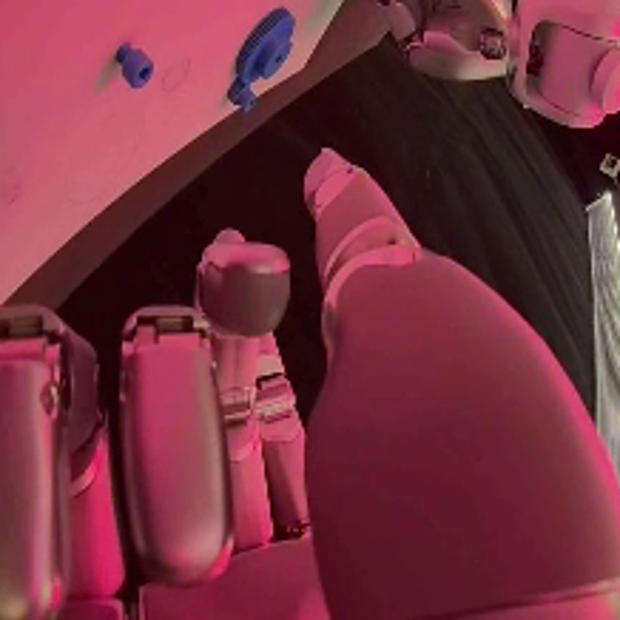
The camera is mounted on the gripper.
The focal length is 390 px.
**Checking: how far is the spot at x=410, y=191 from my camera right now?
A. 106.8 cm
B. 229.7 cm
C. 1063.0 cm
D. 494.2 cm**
A.

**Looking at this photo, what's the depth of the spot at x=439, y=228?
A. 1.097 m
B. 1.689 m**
A.

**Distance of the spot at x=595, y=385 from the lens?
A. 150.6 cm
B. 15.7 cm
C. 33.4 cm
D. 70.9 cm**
A.

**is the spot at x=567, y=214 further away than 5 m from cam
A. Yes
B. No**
B.

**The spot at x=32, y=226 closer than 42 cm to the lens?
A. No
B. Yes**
B.

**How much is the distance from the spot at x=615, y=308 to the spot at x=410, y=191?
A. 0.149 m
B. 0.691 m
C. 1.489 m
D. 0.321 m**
C.

